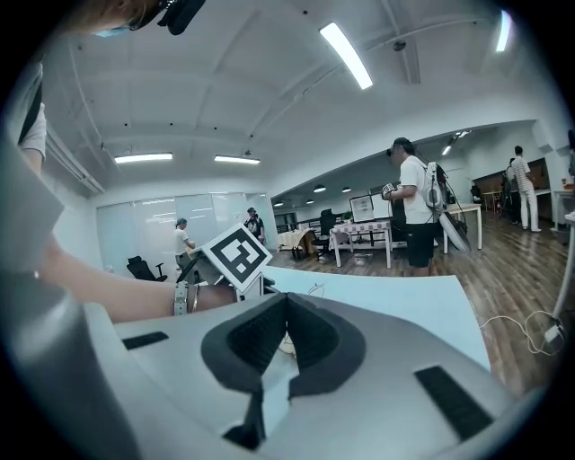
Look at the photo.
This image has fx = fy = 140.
Estimate depth: the spot at pixel x=362, y=265. Measure in centimeters. Answer in a sentence.
The camera is 221cm from the spot at pixel x=362, y=265.

Estimate depth: the spot at pixel x=312, y=154. Measure in centimeters. Answer in a sentence.
The camera is 356cm from the spot at pixel x=312, y=154.

Estimate depth: the spot at pixel x=186, y=214. Measure in centimeters. Answer in a sentence.
The camera is 327cm from the spot at pixel x=186, y=214.

Estimate depth: the spot at pixel x=256, y=199. Measure in centimeters. Answer in a sentence.
The camera is 482cm from the spot at pixel x=256, y=199.

